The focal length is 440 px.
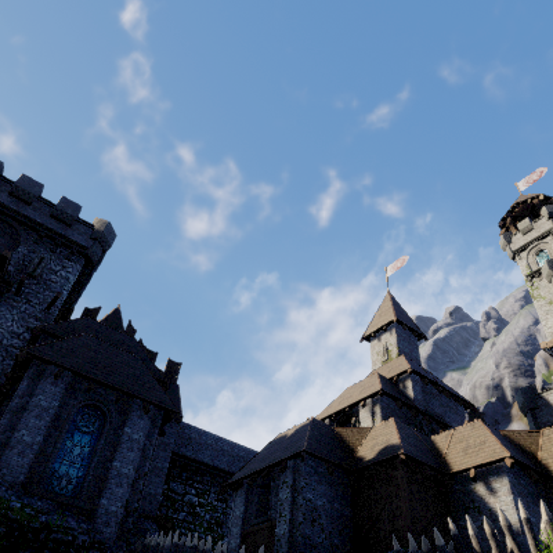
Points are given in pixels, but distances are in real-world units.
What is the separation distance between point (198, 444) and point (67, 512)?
18515 millimetres

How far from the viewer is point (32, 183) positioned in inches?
1125

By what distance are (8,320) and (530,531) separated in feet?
82.1

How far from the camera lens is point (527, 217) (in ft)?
175

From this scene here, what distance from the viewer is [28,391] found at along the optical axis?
16874 millimetres

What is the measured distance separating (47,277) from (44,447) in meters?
13.2

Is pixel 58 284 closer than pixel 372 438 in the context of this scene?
No

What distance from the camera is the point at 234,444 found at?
115 feet

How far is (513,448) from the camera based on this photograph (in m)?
20.2

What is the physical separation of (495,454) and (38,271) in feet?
84.8

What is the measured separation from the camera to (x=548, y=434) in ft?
70.8

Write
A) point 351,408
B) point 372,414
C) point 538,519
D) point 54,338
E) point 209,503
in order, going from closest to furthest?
point 538,519 → point 54,338 → point 372,414 → point 351,408 → point 209,503

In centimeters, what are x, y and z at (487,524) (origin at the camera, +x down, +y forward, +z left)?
(695, 1177, -585)

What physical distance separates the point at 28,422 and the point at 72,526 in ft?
13.7

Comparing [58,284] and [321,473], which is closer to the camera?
[321,473]

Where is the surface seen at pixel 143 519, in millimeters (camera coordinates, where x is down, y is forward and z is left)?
(12821, 21895, 7021)

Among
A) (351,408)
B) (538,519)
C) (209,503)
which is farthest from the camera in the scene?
(209,503)

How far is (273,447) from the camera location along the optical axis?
23.4 metres

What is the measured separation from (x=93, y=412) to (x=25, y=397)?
9.03 ft

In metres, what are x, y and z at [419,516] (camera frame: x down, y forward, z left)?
(10.06, 17.60, -5.94)

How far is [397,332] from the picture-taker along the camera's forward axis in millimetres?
37771

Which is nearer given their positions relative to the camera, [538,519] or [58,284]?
[538,519]

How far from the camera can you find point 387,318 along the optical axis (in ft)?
128
